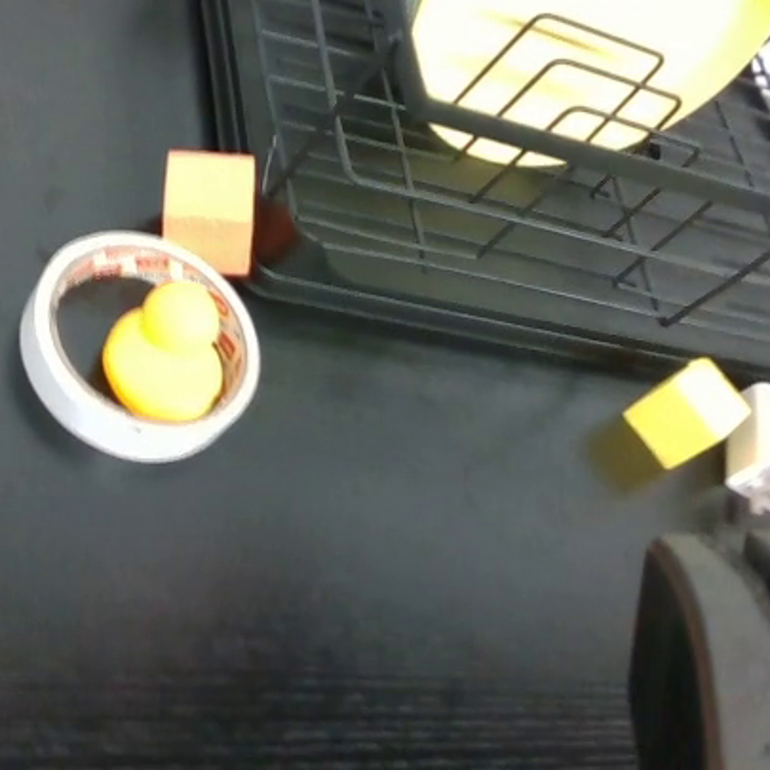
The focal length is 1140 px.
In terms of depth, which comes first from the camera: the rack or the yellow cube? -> the yellow cube
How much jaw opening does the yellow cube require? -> 5.0 cm
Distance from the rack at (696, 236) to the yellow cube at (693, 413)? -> 17.4 cm
